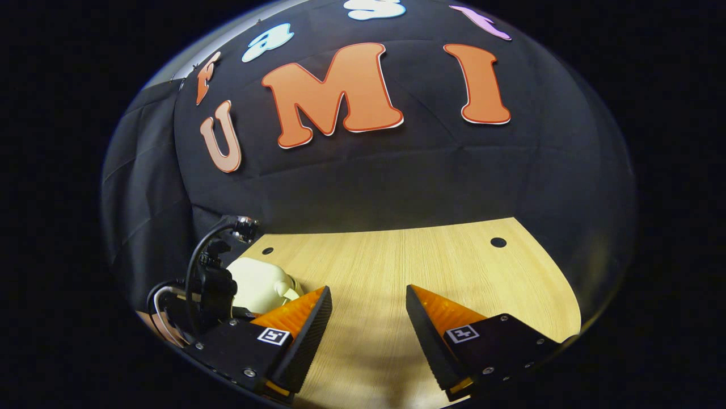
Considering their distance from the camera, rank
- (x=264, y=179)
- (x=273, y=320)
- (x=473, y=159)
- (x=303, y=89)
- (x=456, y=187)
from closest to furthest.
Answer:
(x=273, y=320) → (x=303, y=89) → (x=473, y=159) → (x=456, y=187) → (x=264, y=179)

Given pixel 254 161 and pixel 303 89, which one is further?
pixel 254 161

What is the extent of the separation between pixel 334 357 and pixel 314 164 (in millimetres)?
537

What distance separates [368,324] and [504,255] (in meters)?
0.402

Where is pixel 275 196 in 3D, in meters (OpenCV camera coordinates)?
(-0.294, -0.104, 0.611)

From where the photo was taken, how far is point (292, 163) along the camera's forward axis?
507mm

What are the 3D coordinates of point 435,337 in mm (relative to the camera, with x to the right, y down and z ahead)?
(40, 68, 74)

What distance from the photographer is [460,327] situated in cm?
7.1

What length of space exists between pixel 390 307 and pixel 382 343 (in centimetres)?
10.0

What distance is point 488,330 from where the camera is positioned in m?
0.061

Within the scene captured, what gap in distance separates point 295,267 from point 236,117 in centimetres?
59.7

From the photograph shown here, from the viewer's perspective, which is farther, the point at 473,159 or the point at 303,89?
the point at 473,159

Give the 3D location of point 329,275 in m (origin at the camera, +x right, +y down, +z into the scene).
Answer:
(-0.082, 0.170, 0.500)

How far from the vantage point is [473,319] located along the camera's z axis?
8.2 cm

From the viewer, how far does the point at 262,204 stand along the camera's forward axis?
650 millimetres

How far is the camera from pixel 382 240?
603 mm

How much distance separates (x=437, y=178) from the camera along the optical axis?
46.6 cm

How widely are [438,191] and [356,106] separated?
0.337 meters

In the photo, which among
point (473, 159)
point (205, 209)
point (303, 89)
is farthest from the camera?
point (205, 209)

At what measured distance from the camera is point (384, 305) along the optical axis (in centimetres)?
37.2

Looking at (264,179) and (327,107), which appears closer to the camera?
(327,107)

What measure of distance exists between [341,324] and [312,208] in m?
0.427

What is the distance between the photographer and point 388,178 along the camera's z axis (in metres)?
0.494
